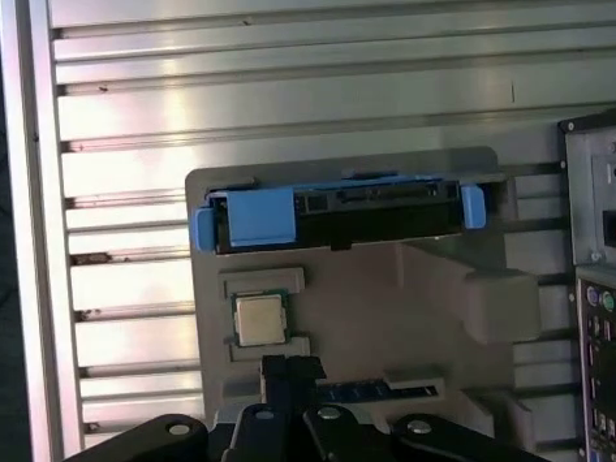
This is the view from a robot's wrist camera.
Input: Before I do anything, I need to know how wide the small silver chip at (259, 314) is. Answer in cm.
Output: About 3.4 cm
